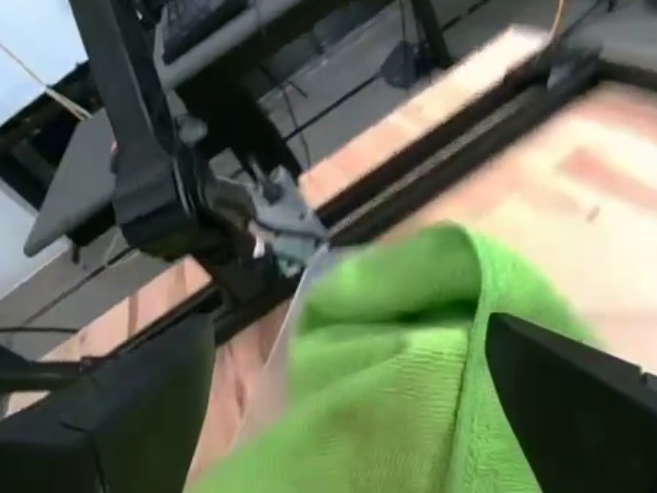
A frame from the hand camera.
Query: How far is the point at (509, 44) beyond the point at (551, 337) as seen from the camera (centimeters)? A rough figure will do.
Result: 48 centimeters
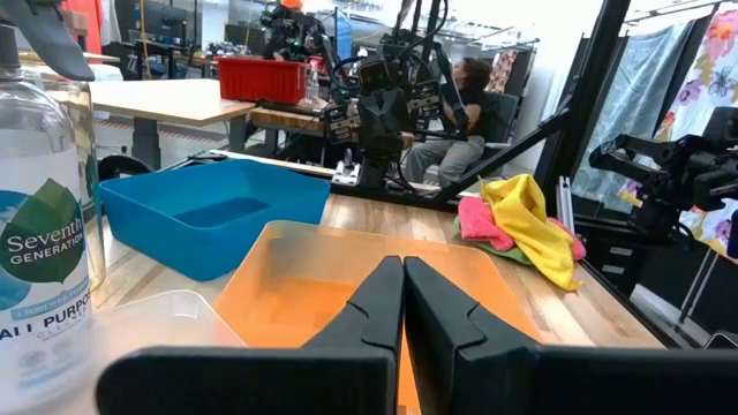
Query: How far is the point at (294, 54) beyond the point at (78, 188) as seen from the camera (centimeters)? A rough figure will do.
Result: 211 centimeters
